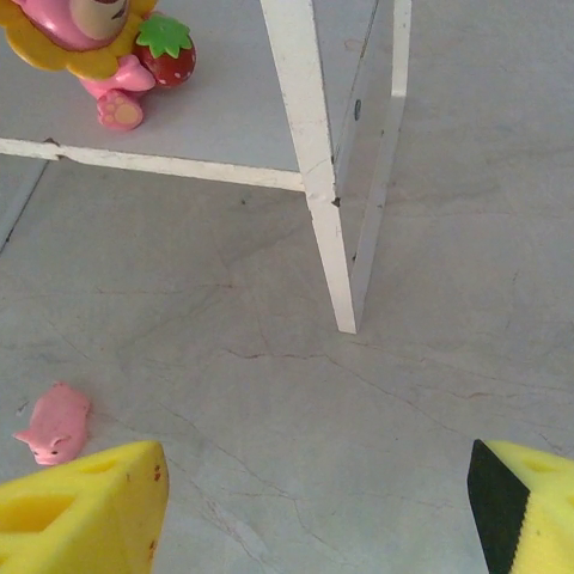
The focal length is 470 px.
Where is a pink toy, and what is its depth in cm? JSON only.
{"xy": [55, 437], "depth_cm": 27.5}
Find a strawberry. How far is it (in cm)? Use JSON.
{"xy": [164, 48], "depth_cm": 15.5}
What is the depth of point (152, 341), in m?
0.318
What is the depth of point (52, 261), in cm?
35.3
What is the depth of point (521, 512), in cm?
7.2
